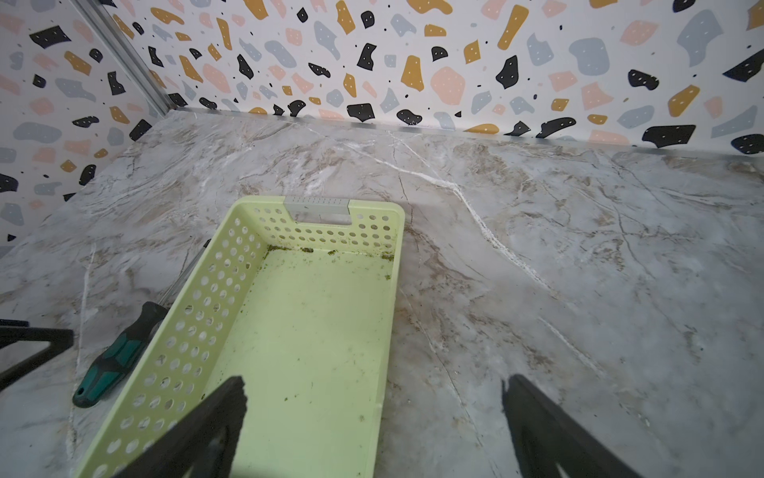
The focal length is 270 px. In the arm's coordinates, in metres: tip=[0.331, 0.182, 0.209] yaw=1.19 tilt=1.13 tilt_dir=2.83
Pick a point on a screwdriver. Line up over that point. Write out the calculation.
Screwdriver: at (115, 362)
Going straight down, the gripper lands at: (403, 431)
Offset right in the image ≈ -0.312 m
Offset up in the image ≈ 0.061 m
Image right, in the arm's axes = (cos(yaw), sin(yaw)) = (cos(1.19), sin(1.19)) = (0.372, 0.928)
Image up, in the arm's axes = (-sin(yaw), cos(yaw)) = (-0.928, 0.372)
Move = offset right × image right + offset up × image up = -0.312 × (0.372, 0.928) + 0.061 × (-0.928, 0.372) = (-0.173, -0.267) m
New position = tip + move = (0.331, 0.182) + (-0.173, -0.267) = (0.158, -0.085) m
Length of the move = √((-0.173)² + (-0.267)²) = 0.318 m
Lined up before moving (within 0.02 m)? 0.318 ≥ 0.02, so no
